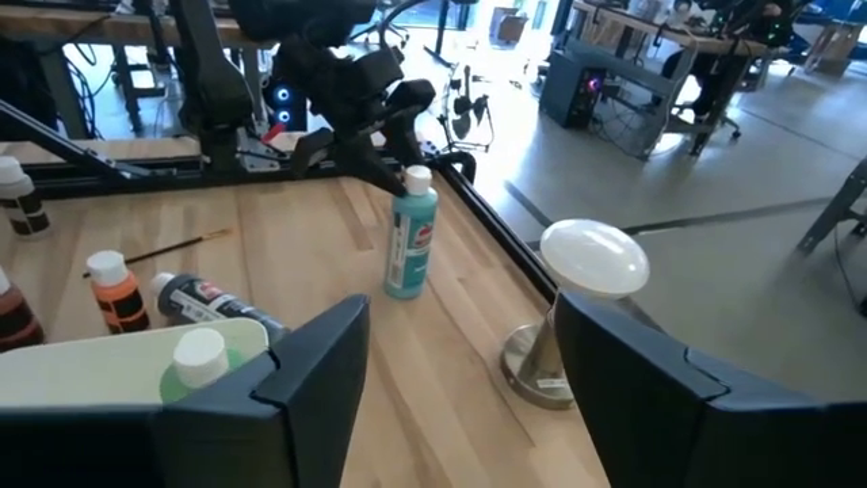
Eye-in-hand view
### Was the camera aimed too far left to have the ochre bottle at (113, 279) centred?
no

### If this photo were flipped upside down, would the white cap at (199, 359) appear above the ochre bottle at (113, 279)?
yes

### If the ochre bottle at (113, 279) is the target, which direction of camera turn would correct the aim, right or left?
left

### Would the white cap at (199, 359) need a longer hook than the ochre bottle at (113, 279) to pull it in to the camera?
no

### Suppose the image is mirrored top-to-bottom; is the ochre bottle at (113, 279) then positioned lower in it than the white cap at (199, 359)?
yes

